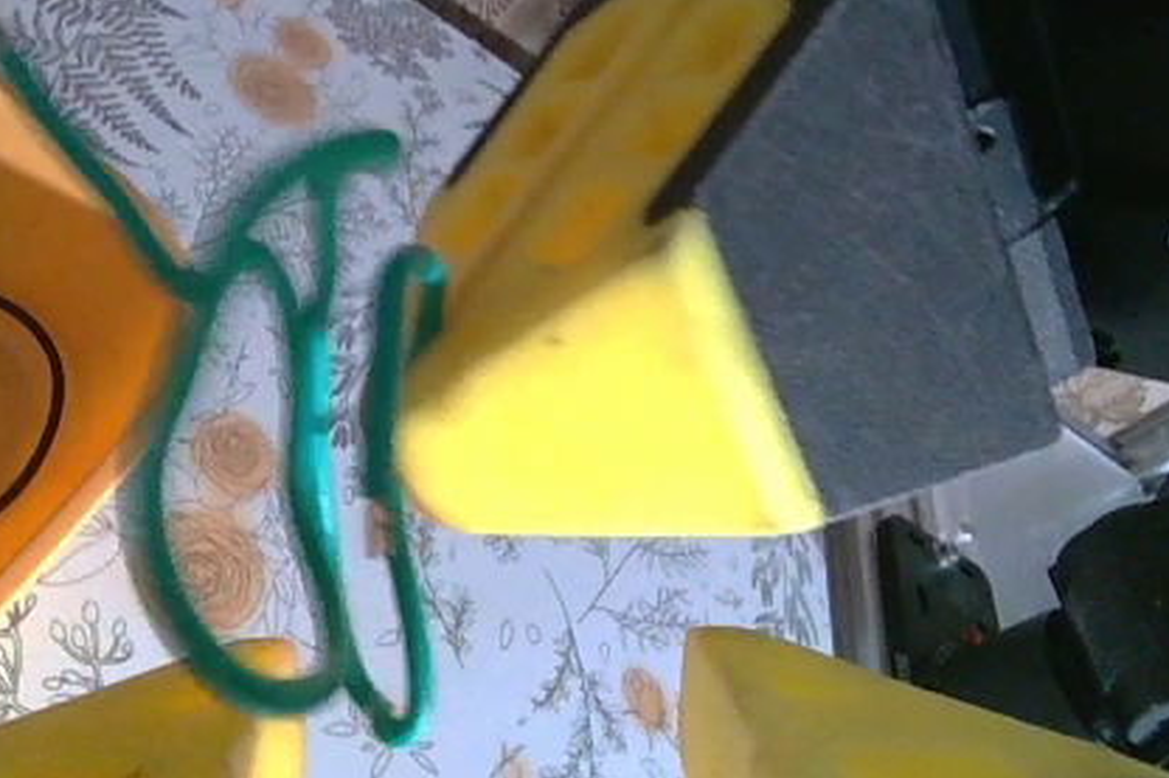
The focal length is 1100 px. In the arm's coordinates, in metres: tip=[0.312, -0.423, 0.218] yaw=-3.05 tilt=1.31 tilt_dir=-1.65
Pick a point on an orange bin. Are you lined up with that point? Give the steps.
Orange bin: pixel (113, 369)
Where the gripper would land if lowered vertically: below the picture
Offset right in the picture ≈ -0.015 m
Offset up in the picture ≈ 0.155 m
Picture right, in the arm's axes = (cos(yaw), sin(yaw)) = (cos(-3.05), sin(-3.05)) = (-0.996, -0.091)
Picture up, in the arm's axes = (-sin(yaw), cos(yaw)) = (0.091, -0.996)
Move = offset right * picture right + offset up * picture up = -0.015 * (-0.996, -0.091) + 0.155 * (0.091, -0.996) = (0.029, -0.153) m
New position = tip + move = (0.312, -0.423) + (0.029, -0.153) = (0.341, -0.576) m
Distance to move = sqrt(0.029^2 + (-0.153)^2) = 0.156 m
Lined up (within 0.02 m)? 0.156 >= 0.02, so no
